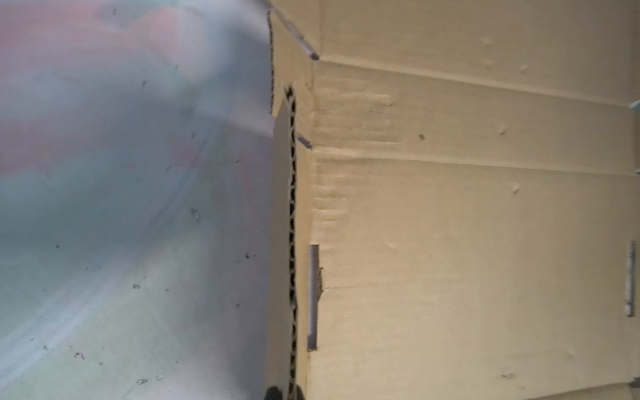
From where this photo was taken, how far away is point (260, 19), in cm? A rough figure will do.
18

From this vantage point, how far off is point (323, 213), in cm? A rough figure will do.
18

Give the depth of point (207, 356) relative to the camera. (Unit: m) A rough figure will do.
0.16

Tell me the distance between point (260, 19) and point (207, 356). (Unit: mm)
183

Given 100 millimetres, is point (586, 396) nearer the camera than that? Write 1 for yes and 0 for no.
0

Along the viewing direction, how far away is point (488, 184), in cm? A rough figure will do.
22

